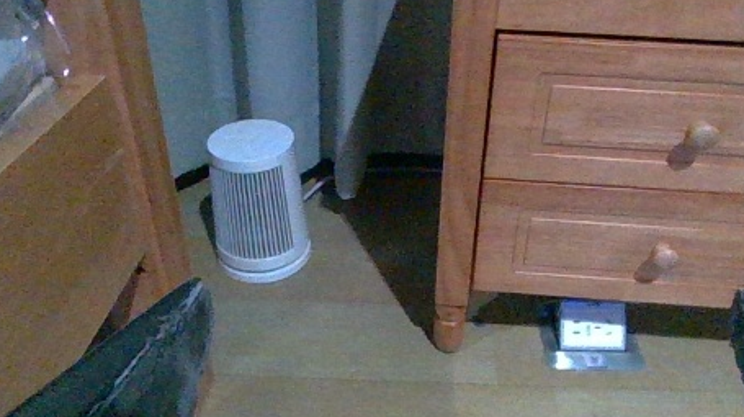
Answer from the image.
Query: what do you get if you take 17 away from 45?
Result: 45 minus 17 is 28.
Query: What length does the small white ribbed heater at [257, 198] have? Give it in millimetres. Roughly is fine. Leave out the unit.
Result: 214
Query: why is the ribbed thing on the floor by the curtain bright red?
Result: it's white, not red
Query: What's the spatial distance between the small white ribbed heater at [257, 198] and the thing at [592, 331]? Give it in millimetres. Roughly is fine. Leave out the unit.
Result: 436
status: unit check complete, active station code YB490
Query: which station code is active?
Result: the active station code is YB490.
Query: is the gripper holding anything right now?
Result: no, nothing
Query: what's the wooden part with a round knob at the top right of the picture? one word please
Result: drawer
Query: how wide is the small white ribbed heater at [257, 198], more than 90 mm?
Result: yes
